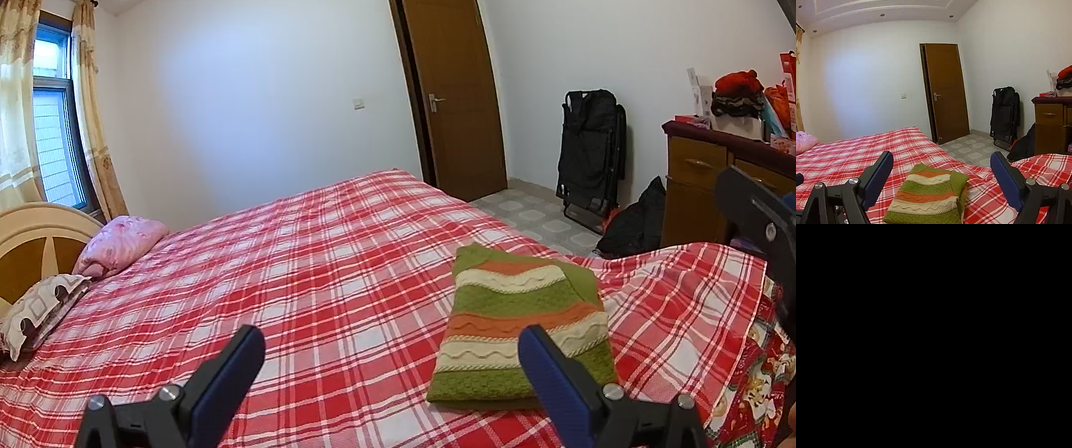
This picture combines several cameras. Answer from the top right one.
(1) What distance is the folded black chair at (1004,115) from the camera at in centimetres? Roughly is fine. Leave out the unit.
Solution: 177
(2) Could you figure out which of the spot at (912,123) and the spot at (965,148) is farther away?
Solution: spot at (912,123)
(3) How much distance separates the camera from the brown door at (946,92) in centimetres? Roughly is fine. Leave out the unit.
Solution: 271
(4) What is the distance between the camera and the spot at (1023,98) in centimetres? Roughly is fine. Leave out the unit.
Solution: 157
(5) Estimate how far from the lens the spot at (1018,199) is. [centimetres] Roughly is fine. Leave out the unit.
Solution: 7
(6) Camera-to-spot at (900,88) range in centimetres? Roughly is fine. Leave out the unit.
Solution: 251
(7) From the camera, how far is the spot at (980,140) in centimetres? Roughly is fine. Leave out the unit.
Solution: 243
